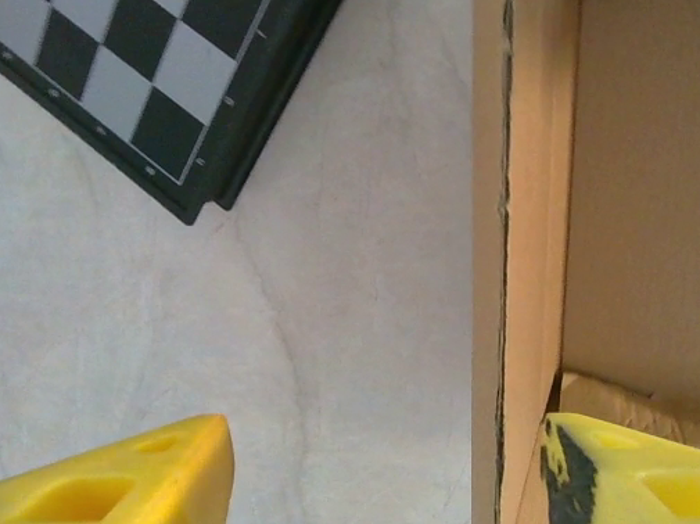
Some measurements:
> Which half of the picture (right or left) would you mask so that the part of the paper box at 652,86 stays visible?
left
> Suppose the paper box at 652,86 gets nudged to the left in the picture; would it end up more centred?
yes
